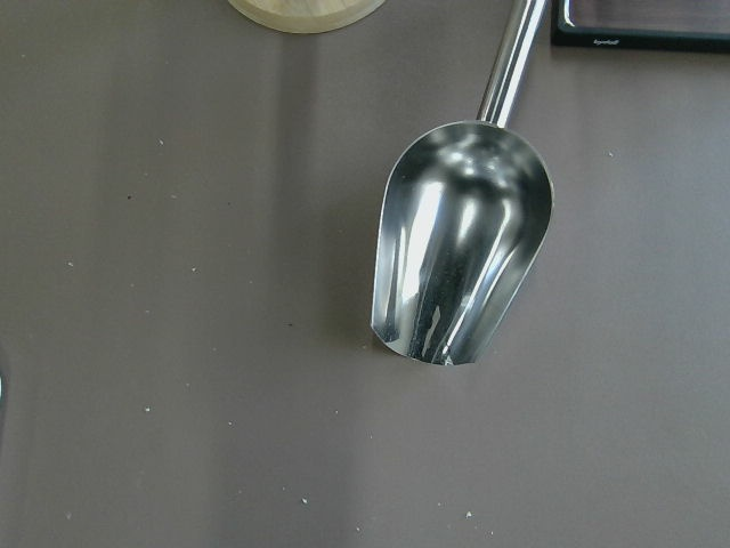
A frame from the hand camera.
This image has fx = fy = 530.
Q1. If I'm looking through this camera, how far away is the spot at pixel x=349, y=297 (centimeters)?
A1. 34

Q2. Is the spot at pixel x=692, y=30 more than 70 centimeters from where the picture was taken? (Y/N)
A2. N.

Q3. Please verify whether the lens is less than 70 centimeters from the spot at pixel x=274, y=86. (Y/N)
A3. Y.

Q4. What distance is the spot at pixel x=505, y=35 from the camera at (centimeters)?
A4. 30

